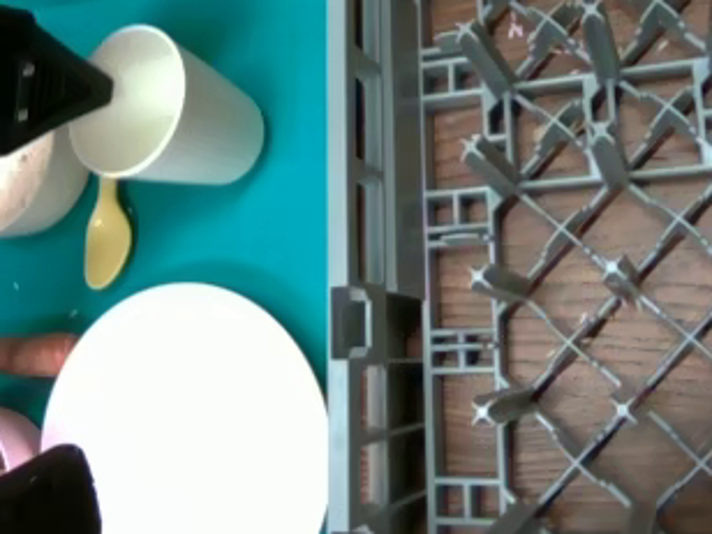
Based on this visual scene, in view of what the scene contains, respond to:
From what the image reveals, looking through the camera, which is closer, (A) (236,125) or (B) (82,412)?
(A) (236,125)

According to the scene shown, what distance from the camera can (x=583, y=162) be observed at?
36.6 cm

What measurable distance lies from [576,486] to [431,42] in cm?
24.2

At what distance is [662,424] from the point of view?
0.336 m

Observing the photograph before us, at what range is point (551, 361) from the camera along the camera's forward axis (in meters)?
0.359

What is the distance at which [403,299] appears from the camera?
361 mm

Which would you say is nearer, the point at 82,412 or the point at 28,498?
the point at 28,498

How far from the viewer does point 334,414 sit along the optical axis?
305 mm

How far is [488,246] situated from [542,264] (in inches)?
1.20

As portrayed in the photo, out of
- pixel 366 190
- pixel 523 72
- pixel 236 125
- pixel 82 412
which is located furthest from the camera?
pixel 82 412

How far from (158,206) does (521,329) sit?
239mm

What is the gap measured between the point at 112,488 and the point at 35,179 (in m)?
0.194

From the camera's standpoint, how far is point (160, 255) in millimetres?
471

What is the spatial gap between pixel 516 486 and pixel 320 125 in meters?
0.223

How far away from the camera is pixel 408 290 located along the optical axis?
0.361 metres

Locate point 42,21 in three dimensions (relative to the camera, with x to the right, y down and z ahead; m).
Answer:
(-0.219, -0.173, 0.537)

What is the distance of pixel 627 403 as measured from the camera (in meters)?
0.340

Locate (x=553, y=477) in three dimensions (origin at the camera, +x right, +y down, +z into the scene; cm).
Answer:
(9.4, 9.9, 35.5)

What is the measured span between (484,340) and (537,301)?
33 mm

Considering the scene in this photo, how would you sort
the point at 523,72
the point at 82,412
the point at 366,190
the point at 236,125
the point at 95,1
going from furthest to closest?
the point at 95,1, the point at 82,412, the point at 236,125, the point at 523,72, the point at 366,190

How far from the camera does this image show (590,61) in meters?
0.360

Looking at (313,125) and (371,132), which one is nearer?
(371,132)

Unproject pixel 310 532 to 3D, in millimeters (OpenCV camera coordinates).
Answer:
(-22, 136, 400)
